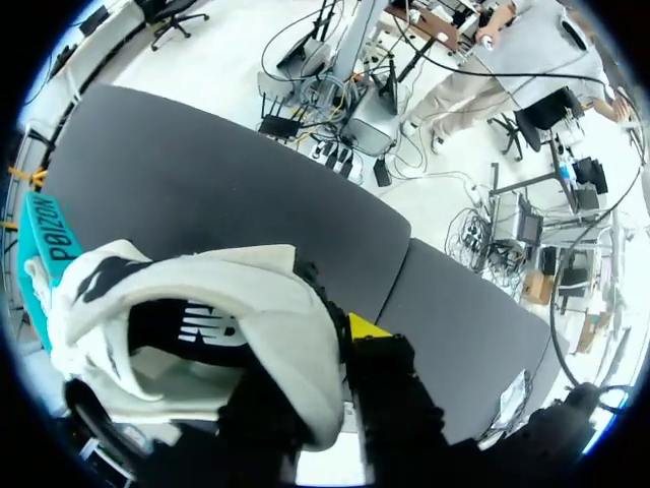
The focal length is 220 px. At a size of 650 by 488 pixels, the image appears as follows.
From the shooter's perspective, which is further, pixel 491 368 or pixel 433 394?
pixel 491 368

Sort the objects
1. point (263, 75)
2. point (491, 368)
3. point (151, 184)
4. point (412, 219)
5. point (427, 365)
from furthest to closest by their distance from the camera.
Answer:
point (412, 219)
point (263, 75)
point (491, 368)
point (427, 365)
point (151, 184)

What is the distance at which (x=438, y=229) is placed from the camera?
1295 millimetres

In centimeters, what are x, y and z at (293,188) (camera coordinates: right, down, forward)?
(-6.1, -8.6, 35.1)

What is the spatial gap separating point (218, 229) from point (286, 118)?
0.943 meters

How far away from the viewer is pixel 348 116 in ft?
3.063

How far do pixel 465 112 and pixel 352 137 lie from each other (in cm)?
75.7

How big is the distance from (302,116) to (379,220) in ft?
2.957

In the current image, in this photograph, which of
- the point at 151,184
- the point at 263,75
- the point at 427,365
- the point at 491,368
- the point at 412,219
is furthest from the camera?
the point at 412,219

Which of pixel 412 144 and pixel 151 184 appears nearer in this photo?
pixel 151 184

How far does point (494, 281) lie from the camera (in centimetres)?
128.5

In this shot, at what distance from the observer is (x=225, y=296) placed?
2.64 inches

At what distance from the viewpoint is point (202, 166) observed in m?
0.319

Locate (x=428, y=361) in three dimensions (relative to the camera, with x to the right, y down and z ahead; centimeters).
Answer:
(22.4, 27.5, 38.9)

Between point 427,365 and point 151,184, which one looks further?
point 427,365

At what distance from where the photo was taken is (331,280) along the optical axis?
1.169 feet

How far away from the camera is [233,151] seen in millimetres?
332

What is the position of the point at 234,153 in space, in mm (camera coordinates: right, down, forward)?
(-169, -154, 332)

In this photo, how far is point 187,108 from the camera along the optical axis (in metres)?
0.313

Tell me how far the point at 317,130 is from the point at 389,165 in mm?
505

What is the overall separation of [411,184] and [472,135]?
1.015 m

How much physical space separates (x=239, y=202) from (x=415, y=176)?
1.249 meters

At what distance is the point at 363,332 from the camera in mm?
99
